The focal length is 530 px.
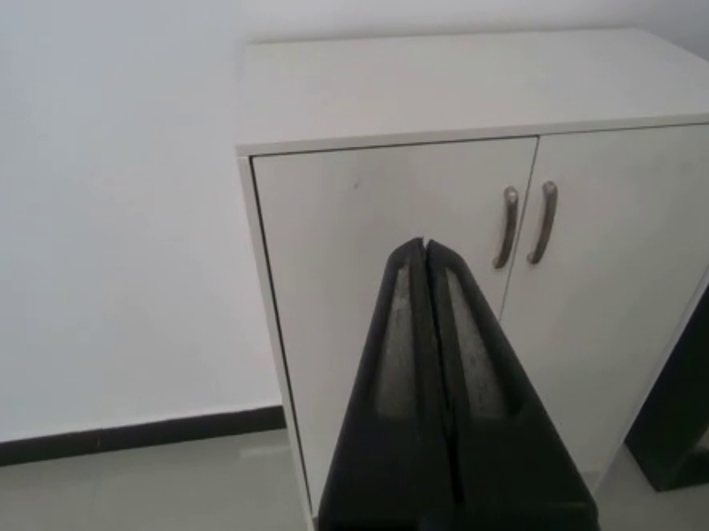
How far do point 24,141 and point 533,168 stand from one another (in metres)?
0.65

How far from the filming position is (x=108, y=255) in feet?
2.76

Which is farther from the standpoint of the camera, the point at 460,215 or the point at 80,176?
the point at 80,176

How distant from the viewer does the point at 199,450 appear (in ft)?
3.68

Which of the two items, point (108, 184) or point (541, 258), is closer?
point (541, 258)

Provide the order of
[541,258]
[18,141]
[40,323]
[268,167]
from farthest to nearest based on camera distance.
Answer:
1. [40,323]
2. [18,141]
3. [541,258]
4. [268,167]

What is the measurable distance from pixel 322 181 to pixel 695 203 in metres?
0.43

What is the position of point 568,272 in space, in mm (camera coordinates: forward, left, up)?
(620, -261, -9)

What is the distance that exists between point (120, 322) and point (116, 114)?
38.2cm

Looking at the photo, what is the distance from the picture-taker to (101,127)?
71.9 cm

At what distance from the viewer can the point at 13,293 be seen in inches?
33.94

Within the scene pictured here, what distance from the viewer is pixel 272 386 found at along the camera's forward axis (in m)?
1.09

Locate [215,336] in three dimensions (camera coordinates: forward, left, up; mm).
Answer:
(980, 256, -133)

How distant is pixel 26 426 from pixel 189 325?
426 mm

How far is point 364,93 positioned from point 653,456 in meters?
0.99

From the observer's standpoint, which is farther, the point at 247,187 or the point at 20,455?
the point at 20,455

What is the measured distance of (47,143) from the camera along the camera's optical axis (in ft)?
2.37

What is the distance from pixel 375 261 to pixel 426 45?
0.31m

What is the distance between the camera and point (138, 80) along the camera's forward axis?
689mm

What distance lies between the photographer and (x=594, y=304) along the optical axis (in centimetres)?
66.4

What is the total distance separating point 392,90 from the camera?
21.53 inches

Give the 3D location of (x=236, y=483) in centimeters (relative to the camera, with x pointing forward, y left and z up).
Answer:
(106.8, 24.1, -44.8)

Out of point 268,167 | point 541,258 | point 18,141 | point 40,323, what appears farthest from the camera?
point 40,323
